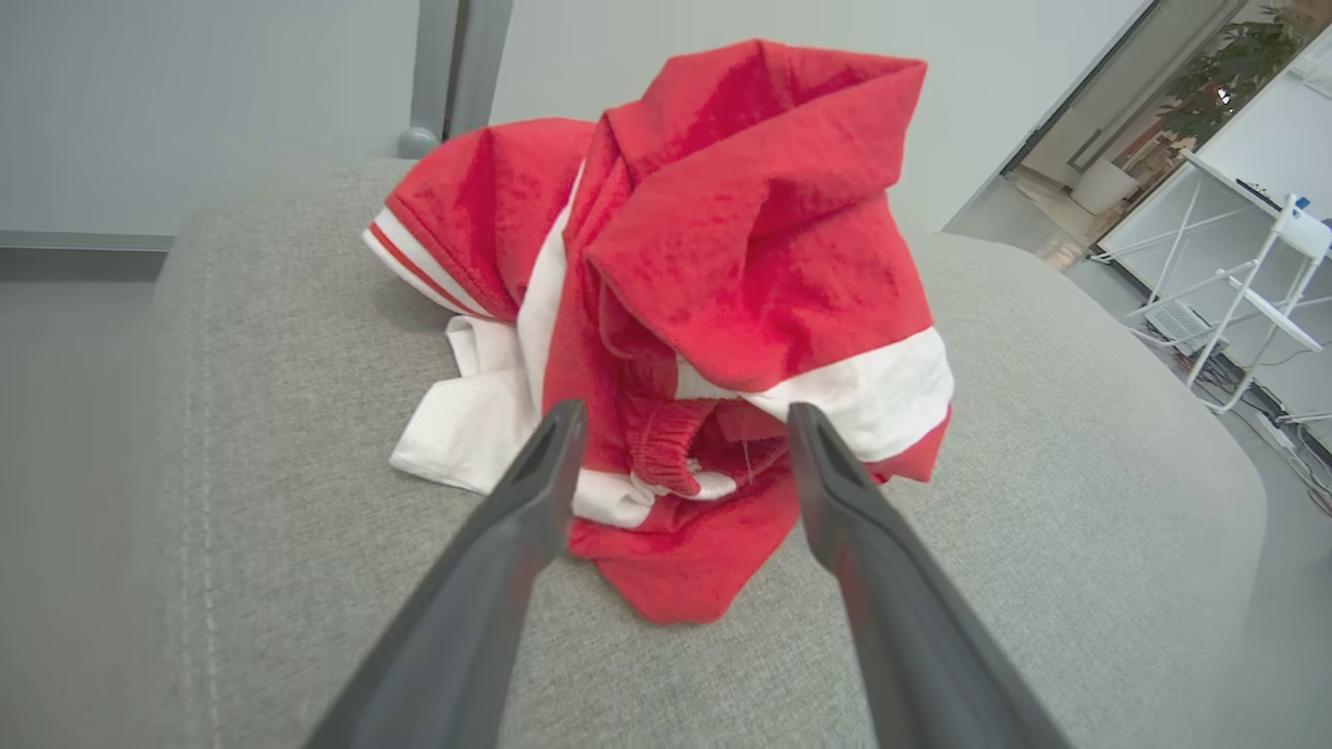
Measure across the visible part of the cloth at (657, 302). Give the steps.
Actual span ≈ 17.5 cm
Edges: (640, 100), (686, 620)
Span in the image = sqrt((686 - 640)^2 + (620 - 100)^2) = 522 px
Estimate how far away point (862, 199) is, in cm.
14.5
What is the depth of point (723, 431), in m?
0.161
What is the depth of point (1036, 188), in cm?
370.2
